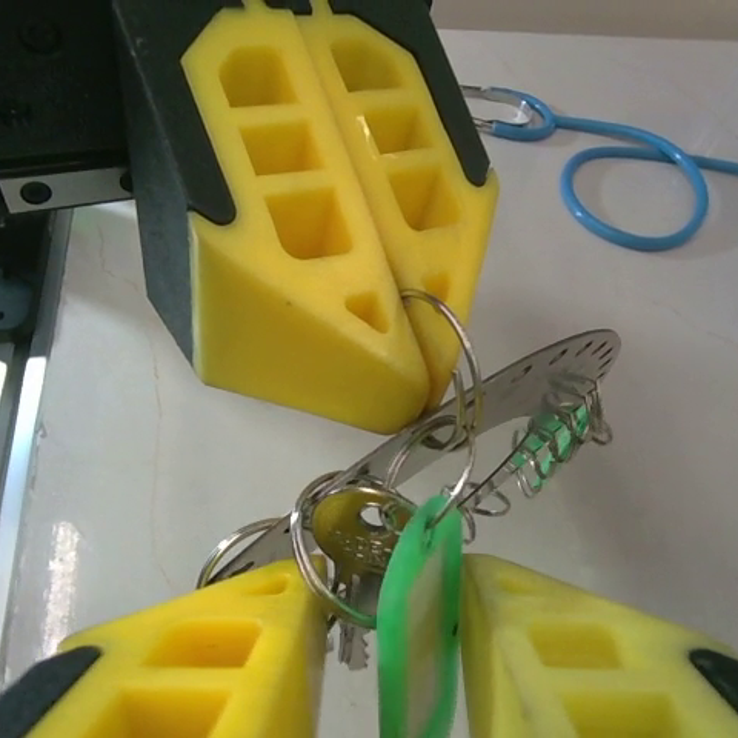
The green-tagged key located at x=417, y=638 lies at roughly 2.9 inches from the camera.
